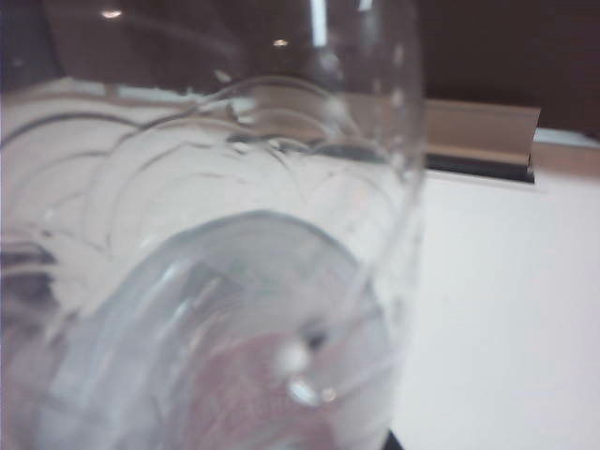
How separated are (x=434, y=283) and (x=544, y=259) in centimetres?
9.7

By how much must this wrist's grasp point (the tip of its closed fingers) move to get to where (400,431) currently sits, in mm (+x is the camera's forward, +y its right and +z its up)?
(112, 55, -64)

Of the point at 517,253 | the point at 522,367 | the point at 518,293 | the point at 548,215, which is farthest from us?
the point at 548,215

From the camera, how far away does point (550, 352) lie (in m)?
0.249

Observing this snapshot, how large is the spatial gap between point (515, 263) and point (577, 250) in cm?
5.9

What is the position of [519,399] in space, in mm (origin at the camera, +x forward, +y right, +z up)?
(222, 111, -91)

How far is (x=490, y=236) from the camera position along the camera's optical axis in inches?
14.24

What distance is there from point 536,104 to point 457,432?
1.477 feet

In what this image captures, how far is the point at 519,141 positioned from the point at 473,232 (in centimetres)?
21.6

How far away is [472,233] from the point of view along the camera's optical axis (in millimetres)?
365

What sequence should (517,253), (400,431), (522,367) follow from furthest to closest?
(517,253) > (522,367) > (400,431)

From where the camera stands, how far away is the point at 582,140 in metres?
0.558

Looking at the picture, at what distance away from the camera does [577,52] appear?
1.581 feet

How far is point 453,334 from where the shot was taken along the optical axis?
26.4 cm

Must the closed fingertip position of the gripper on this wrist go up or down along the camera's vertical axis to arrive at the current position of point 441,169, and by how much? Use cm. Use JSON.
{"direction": "up", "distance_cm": 9.9}

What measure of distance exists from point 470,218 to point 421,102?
0.216 m

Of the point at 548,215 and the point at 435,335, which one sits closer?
the point at 435,335

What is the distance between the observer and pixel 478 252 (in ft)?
1.118

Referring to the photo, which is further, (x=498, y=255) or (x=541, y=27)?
(x=541, y=27)

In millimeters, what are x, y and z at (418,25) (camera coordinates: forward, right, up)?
(525, 139, 242)

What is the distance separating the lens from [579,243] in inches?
13.80

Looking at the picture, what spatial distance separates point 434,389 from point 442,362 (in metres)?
0.021

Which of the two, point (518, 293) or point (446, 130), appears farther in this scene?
point (446, 130)

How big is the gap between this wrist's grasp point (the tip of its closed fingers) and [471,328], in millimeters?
207

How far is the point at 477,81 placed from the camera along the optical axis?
53.1 centimetres

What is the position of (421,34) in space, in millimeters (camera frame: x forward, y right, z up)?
(527, 143, 233)
